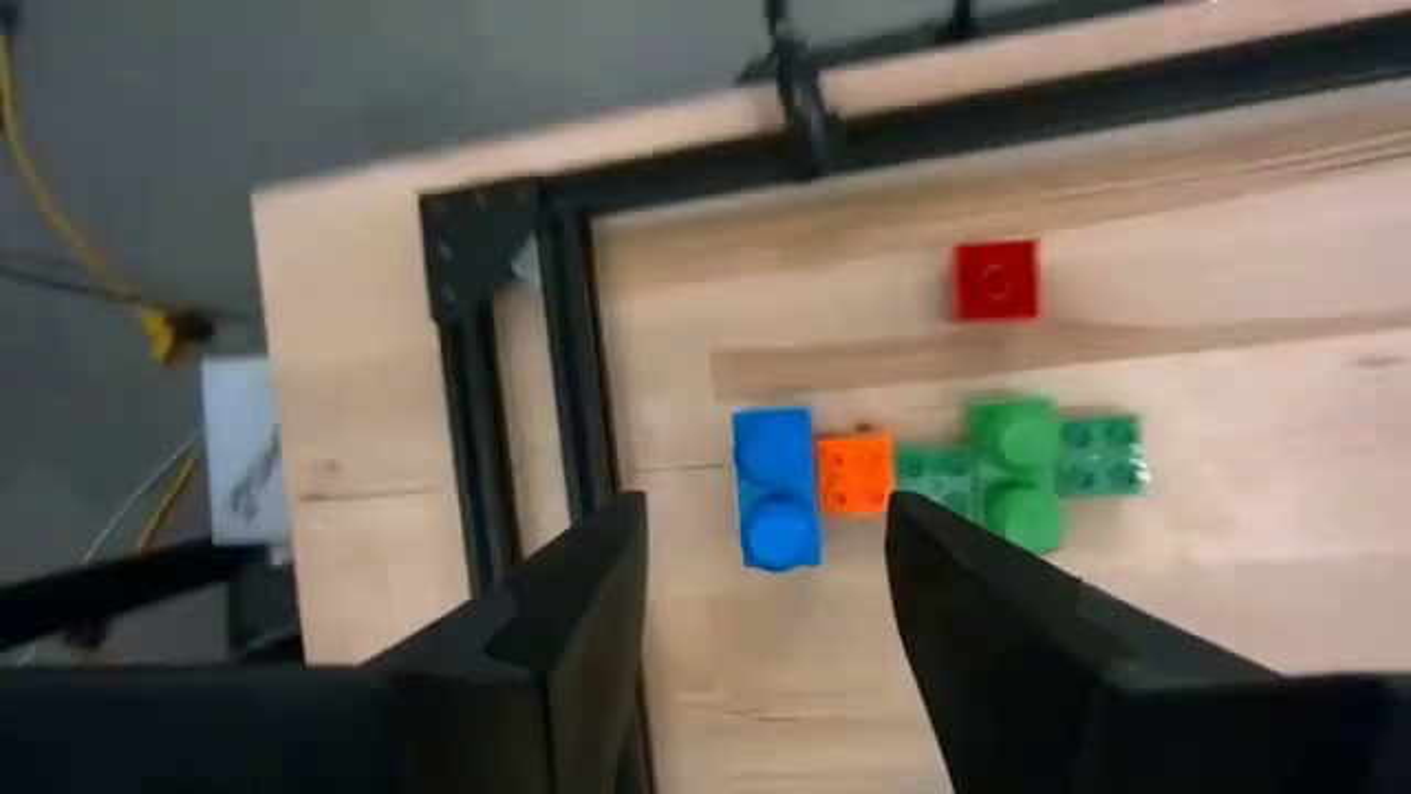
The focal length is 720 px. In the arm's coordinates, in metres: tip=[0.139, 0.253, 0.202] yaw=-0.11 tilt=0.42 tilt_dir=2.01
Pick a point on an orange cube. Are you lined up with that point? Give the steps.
Orange cube: at (852, 473)
Going straight down, the gripper lands at: (843, 451)
Error right in the picture ≈ 0.003 m
Error up in the picture ≈ -0.009 m
Picture right, in the arm's axes = (cos(yaw), sin(yaw)) = (cos(-0.11), sin(-0.11)) = (0.994, -0.110)
Picture up, in the arm's axes = (-sin(yaw), cos(yaw)) = (0.110, 0.994)
Move = error right · picture right + error up · picture up = 0.003 · (0.994, -0.110) + (-0.009) · (0.110, 0.994) = (0.002, -0.009) m
Goal = tip + move = (0.139, 0.253) + (0.002, -0.009) = (0.141, 0.244) m
Length of the move = √(0.002² + (-0.009)²) = 0.009 m
Lined up (within 0.02 m)? 0.009 < 0.02, so yes
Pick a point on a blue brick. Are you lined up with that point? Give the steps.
Blue brick: at (774, 486)
Going straight down, the gripper lands at: (843, 451)
Error right in the picture ≈ -0.025 m
Error up in the picture ≈ -0.012 m
Picture right, in the arm's axes = (cos(yaw), sin(yaw)) = (cos(-0.11), sin(-0.11)) = (0.994, -0.110)
Picture up, in the arm's axes = (-sin(yaw), cos(yaw)) = (0.110, 0.994)
Move = error right · picture right + error up · picture up = -0.025 · (0.994, -0.110) + (-0.012) · (0.110, 0.994) = (-0.026, -0.009) m
Goal = tip + move = (0.139, 0.253) + (-0.026, -0.009) = (0.113, 0.244) m
Length of the move = √((-0.026)² + (-0.009)²) = 0.028 m
Lined up (within 0.02 m)? 0.028 ≥ 0.02, so no
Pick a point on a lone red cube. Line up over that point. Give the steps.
Lone red cube: at (997, 281)
Going straight down, the gripper lands at: (843, 451)
Error right in the picture ≈ 0.062 m
Error up in the picture ≈ 0.070 m
Picture right, in the arm's axes = (cos(yaw), sin(yaw)) = (cos(-0.11), sin(-0.11)) = (0.994, -0.110)
Picture up, in the arm's axes = (-sin(yaw), cos(yaw)) = (0.110, 0.994)
Move = error right · picture right + error up · picture up = 0.062 · (0.994, -0.110) + 0.070 · (0.110, 0.994) = (0.069, 0.063) m
Goal = tip + move = (0.139, 0.253) + (0.069, 0.063) = (0.208, 0.316) m
Length of the move = √(0.069² + 0.063²) = 0.093 m
Lined up already (within 0.02 m)? 0.093 ≥ 0.02, so no
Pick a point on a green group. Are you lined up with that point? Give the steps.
Green group: at (1026, 459)
Going straight down, the gripper lands at: (843, 451)
Error right in the picture ≈ 0.071 m
Error up in the picture ≈ -0.002 m
Picture right, in the arm's axes = (cos(yaw), sin(yaw)) = (cos(-0.11), sin(-0.11)) = (0.994, -0.110)
Picture up, in the arm's axes = (-sin(yaw), cos(yaw)) = (0.110, 0.994)
Move = error right · picture right + error up · picture up = 0.071 · (0.994, -0.110) + (-0.002) · (0.110, 0.994) = (0.070, -0.010) m
Goal = tip + move = (0.139, 0.253) + (0.070, -0.010) = (0.209, 0.243) m
Length of the move = √(0.070² + (-0.010)²) = 0.071 m
Lined up (within 0.02 m)? 0.071 ≥ 0.02, so no
